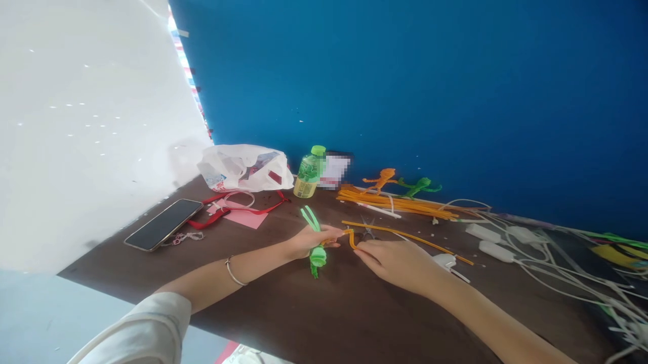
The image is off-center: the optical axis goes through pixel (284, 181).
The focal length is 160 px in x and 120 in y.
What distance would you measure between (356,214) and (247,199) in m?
0.312

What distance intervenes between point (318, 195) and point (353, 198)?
0.108 metres

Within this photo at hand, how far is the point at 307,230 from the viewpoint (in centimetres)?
33.6

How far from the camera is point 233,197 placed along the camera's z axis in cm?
46.3

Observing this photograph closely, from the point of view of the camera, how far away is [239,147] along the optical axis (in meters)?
0.397

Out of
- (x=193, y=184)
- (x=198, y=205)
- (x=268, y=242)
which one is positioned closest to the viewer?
(x=268, y=242)

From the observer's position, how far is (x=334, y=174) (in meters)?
0.495

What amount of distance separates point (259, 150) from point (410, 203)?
19.32 inches

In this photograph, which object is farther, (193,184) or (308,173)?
(193,184)

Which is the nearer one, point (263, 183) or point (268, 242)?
point (268, 242)

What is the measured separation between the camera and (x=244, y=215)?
0.416m

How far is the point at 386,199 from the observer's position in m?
0.494

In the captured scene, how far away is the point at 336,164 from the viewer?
49.3 cm

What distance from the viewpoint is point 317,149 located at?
14.00 inches

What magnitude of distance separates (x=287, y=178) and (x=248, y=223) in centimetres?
17.8

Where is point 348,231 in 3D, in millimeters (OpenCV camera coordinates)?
(125, 129, 316)

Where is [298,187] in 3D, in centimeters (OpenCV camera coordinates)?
(3.8, 2.2, 45.8)

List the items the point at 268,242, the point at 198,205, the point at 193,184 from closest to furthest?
the point at 268,242 < the point at 198,205 < the point at 193,184

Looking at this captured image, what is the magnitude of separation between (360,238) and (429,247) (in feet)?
0.538

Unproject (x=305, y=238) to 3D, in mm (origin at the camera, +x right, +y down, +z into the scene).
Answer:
(39, 147, 312)

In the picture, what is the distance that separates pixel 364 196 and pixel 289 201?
233 mm

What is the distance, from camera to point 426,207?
0.478m
